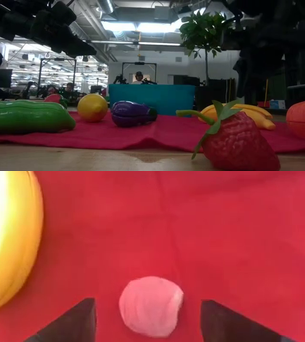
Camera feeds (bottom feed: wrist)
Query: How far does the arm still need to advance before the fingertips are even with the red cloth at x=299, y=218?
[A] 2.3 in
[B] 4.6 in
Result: A
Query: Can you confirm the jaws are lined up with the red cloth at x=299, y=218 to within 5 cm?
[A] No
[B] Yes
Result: A
